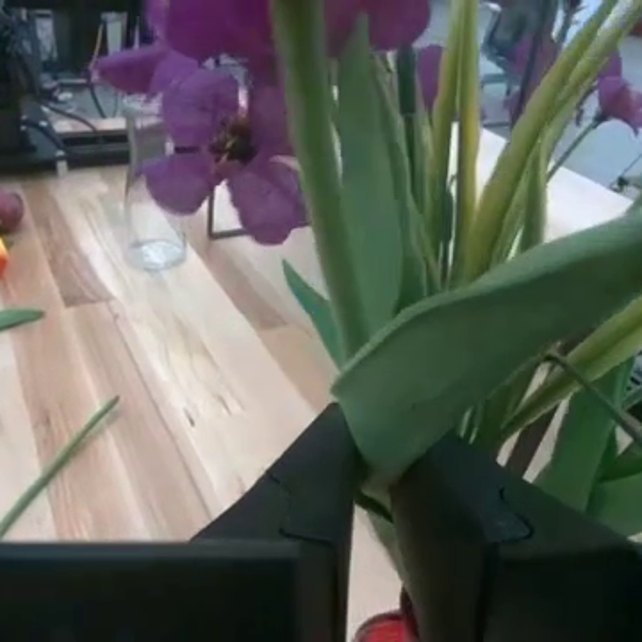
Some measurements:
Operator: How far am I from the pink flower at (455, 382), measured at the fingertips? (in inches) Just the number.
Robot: 1.3
